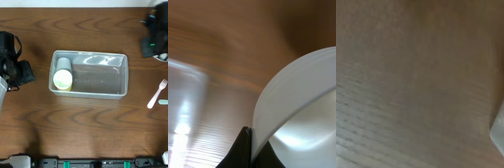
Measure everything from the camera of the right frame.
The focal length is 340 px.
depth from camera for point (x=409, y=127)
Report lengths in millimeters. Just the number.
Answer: 291
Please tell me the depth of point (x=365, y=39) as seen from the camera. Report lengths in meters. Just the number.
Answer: 0.276
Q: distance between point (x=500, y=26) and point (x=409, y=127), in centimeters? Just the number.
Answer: 11.2
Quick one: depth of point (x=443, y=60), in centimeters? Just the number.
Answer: 28.6
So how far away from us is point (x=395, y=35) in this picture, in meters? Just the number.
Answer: 0.278
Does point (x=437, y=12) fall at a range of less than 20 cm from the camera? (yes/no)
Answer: no
